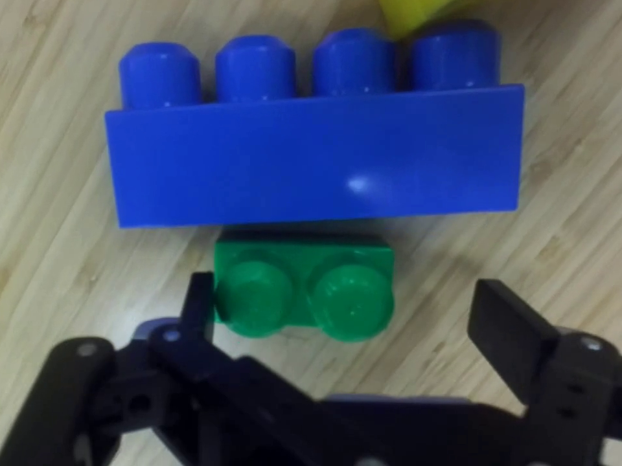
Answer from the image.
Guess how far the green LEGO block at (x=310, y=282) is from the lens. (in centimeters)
The green LEGO block at (x=310, y=282) sits 15.6 cm from the camera.
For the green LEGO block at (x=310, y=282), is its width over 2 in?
No
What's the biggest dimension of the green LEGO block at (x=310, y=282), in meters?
In real life, the green LEGO block at (x=310, y=282) is about 0.055 m long.
